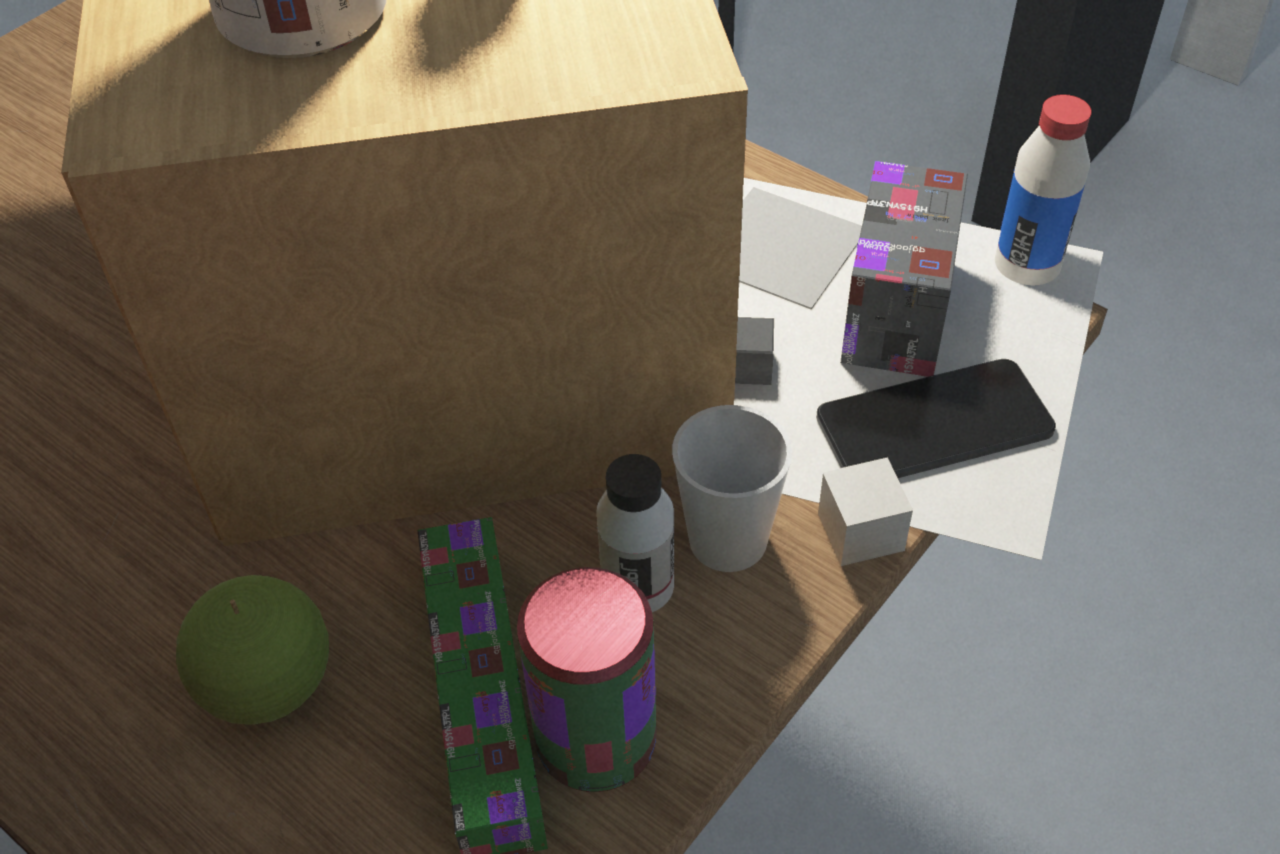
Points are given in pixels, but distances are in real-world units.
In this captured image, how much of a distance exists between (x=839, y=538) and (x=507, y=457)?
0.667ft

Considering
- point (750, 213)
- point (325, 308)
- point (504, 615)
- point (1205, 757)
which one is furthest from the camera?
point (1205, 757)

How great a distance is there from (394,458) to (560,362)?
119mm

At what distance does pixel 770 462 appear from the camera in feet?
2.702

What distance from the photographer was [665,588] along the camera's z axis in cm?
81.9

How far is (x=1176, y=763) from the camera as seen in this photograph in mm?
1734

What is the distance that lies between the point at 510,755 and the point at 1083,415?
1.560 metres

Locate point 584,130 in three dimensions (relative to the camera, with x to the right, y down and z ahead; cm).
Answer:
(-2.6, -14.2, 67.6)

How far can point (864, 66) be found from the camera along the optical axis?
2658 mm

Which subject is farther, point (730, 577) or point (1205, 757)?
point (1205, 757)

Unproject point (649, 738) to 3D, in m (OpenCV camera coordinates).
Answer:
(0.005, 0.164, 0.744)

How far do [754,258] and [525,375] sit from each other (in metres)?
0.278

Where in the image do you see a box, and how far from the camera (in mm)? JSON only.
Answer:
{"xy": [903, 269], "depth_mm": 890}

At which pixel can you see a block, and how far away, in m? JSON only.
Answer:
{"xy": [864, 511], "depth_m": 0.820}

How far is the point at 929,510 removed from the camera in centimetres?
87.0

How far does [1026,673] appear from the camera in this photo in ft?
5.966

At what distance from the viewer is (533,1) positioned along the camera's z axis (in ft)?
2.385

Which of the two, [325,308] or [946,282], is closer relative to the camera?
[325,308]

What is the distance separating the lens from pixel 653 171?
2.304 ft
